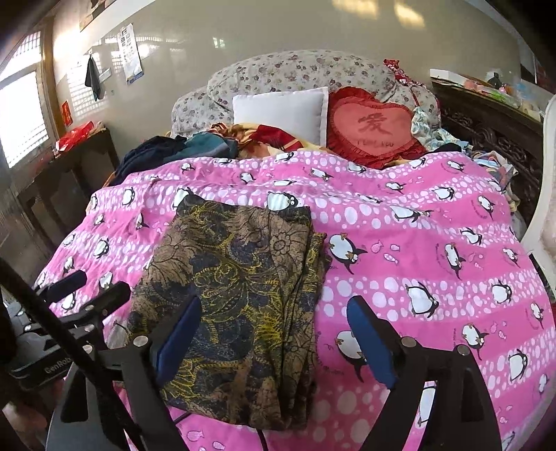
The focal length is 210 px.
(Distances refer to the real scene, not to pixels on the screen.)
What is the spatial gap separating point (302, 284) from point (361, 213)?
0.137 metres

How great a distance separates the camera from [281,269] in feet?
0.732

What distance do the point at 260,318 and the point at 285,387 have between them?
0.066 metres

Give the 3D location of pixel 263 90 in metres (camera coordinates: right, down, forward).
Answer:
(-0.049, -0.642, 0.757)

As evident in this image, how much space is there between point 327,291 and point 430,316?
0.138 m

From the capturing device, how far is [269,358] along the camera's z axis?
15.2cm

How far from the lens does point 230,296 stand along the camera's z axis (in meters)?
0.210

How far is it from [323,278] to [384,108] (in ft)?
2.525

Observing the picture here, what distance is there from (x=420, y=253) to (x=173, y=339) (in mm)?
299

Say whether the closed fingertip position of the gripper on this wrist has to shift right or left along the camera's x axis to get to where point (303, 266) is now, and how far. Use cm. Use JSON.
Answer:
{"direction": "right", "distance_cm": 3.2}

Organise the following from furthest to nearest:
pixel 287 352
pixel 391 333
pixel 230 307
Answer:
pixel 230 307 → pixel 287 352 → pixel 391 333

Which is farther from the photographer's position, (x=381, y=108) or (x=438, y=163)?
(x=381, y=108)

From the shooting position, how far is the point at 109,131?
1265 mm

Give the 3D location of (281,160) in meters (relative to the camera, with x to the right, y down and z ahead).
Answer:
(0.018, -0.196, 0.507)

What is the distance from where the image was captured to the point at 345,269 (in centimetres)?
26.1

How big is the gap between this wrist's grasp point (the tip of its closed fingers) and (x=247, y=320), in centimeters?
8.0

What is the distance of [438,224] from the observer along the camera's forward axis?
0.861 feet

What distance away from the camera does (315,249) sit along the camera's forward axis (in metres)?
0.238

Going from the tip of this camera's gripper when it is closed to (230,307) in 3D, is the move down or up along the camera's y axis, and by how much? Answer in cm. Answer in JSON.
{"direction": "down", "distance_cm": 3.2}

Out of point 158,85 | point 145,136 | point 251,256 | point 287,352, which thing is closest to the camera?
point 287,352

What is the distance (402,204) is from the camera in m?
0.381

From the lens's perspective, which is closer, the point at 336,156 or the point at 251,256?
the point at 251,256

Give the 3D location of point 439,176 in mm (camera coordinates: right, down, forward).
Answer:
(390, -149, 376)

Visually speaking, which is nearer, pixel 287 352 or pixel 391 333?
pixel 391 333

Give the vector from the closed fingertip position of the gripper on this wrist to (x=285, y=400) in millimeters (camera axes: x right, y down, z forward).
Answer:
(8, 93, 6)

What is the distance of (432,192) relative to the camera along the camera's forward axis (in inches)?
14.49

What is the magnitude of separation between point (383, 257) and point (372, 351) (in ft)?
0.698
